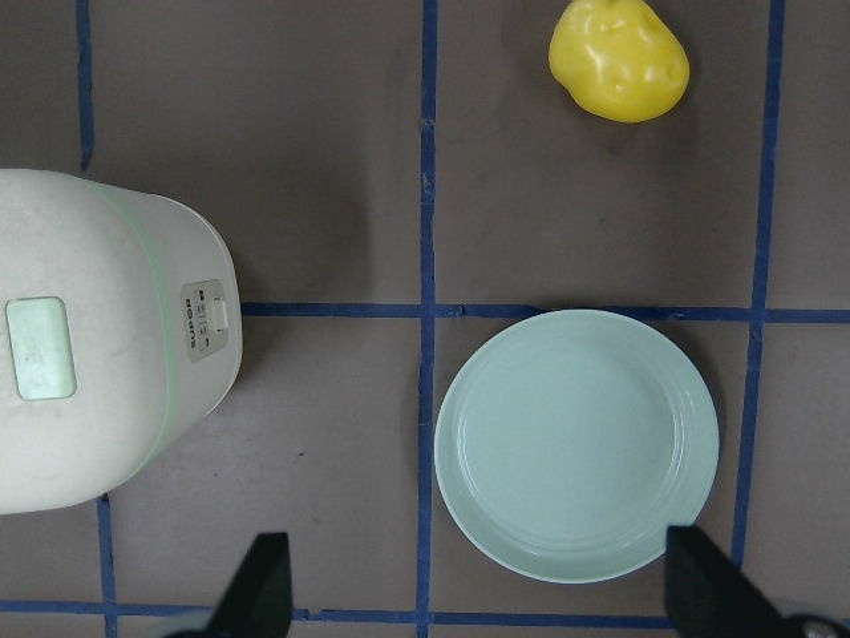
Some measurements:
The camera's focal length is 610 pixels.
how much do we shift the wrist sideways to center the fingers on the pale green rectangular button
Roughly 182 millimetres to the left for the pale green rectangular button.
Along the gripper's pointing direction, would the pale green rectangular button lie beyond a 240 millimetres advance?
no
